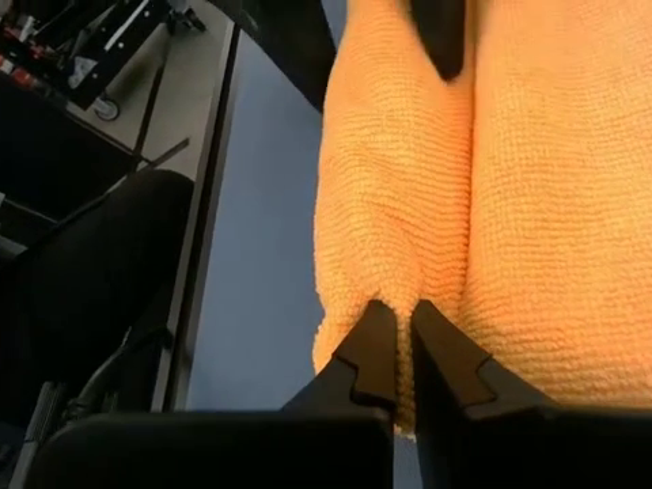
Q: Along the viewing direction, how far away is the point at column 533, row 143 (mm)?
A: 121
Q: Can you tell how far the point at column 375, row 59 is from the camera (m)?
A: 0.132
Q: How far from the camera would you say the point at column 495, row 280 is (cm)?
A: 10.9
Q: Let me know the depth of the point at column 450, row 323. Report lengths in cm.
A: 8.8
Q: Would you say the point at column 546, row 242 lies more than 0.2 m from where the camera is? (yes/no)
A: no
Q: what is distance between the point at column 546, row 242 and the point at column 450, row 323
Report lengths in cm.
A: 4.0
